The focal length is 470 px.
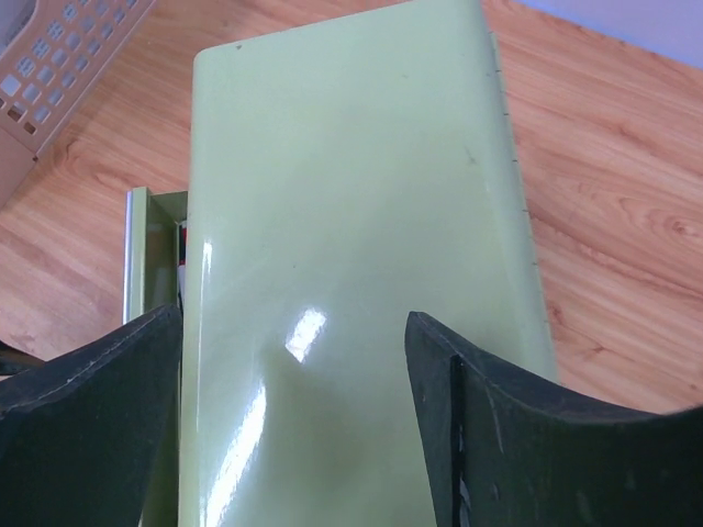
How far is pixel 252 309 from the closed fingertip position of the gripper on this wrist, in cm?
5.3

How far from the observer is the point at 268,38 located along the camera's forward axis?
230mm

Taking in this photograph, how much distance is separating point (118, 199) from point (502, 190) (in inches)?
13.59

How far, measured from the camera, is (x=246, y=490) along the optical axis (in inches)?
7.02

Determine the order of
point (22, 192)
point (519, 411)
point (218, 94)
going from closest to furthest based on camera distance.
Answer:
point (519, 411) < point (218, 94) < point (22, 192)

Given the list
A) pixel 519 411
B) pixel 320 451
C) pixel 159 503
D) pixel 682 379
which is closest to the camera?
pixel 519 411

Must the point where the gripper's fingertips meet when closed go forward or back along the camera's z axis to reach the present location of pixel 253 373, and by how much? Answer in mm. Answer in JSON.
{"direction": "forward", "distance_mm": 41}

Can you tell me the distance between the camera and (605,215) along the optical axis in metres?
0.403

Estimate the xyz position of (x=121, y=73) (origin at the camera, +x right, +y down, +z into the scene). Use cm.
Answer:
(-22.9, -19.0, 44.8)

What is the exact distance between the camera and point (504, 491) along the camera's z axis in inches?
2.91

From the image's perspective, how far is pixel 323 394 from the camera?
0.185 meters

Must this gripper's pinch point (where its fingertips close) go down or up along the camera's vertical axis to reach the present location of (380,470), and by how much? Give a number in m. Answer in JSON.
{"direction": "down", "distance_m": 0.060}

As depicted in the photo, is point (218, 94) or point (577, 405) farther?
point (218, 94)

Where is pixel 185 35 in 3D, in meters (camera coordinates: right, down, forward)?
(-0.168, -0.230, 0.459)

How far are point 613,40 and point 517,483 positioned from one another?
19.62 inches

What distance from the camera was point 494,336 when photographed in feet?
0.611

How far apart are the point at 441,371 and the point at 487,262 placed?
96 mm

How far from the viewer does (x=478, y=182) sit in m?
0.201

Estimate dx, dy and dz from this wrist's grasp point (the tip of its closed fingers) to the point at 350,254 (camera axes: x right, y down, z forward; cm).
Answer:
(1.8, -2.1, 5.0)

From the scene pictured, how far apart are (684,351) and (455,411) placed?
14.09 inches

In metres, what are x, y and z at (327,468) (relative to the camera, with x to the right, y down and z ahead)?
(-0.009, 0.078, 0.179)

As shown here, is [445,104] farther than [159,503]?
No

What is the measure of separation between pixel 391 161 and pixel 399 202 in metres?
0.019

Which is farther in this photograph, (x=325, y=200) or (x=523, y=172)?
(x=523, y=172)

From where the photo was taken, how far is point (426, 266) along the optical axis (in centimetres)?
19.5

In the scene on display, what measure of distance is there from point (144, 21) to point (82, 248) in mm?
248

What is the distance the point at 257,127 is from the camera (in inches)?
8.57
